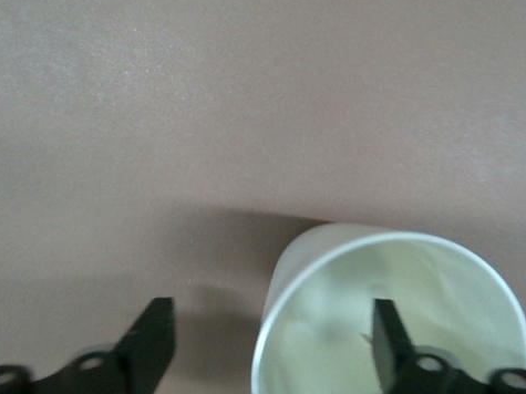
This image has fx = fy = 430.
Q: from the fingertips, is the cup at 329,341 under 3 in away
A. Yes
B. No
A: A.
